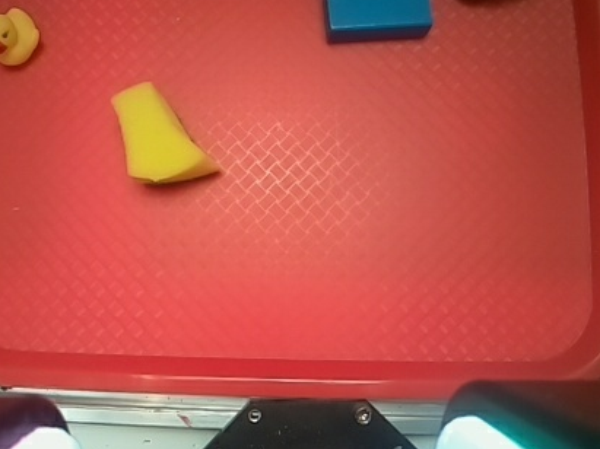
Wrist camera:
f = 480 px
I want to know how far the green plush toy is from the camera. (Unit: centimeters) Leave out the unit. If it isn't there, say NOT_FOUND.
NOT_FOUND

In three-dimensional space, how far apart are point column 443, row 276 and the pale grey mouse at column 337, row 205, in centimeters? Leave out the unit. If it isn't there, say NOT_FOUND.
NOT_FOUND

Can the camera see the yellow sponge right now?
yes

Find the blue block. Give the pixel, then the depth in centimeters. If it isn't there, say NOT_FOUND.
column 378, row 12, 29.4 centimeters

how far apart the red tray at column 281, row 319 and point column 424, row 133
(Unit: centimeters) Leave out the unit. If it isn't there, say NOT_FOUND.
14.0

